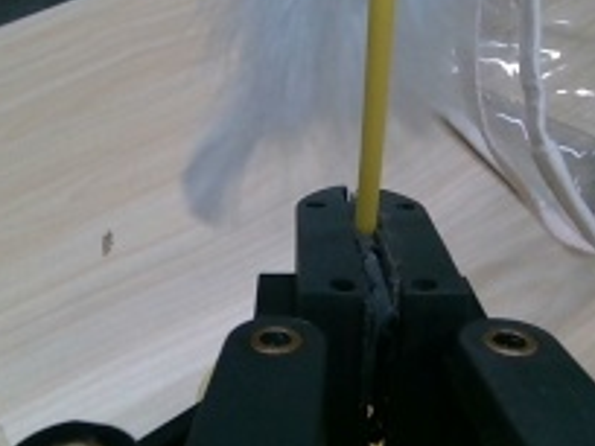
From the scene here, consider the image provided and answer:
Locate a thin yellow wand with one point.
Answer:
[380,36]

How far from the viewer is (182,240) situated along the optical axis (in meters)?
0.34

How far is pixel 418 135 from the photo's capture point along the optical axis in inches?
14.78

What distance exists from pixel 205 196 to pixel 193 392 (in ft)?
0.37

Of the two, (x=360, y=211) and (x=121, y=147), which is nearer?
(x=360, y=211)

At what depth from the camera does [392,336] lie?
85mm

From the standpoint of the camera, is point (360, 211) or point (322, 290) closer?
point (322, 290)

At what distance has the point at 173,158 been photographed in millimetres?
378

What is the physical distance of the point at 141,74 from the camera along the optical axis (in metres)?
0.42

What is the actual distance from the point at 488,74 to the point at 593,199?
0.10 m

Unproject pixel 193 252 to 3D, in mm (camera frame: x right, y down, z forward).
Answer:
(-55, 15, 341)

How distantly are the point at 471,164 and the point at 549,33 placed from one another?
0.13 meters

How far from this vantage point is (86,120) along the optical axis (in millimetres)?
399

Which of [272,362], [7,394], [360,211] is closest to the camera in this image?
[272,362]

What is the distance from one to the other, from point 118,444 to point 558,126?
14.04 inches

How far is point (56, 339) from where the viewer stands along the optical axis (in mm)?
317

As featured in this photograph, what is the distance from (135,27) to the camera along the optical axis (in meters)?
0.45

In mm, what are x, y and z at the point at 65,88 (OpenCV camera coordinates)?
(-153, -89, 416)
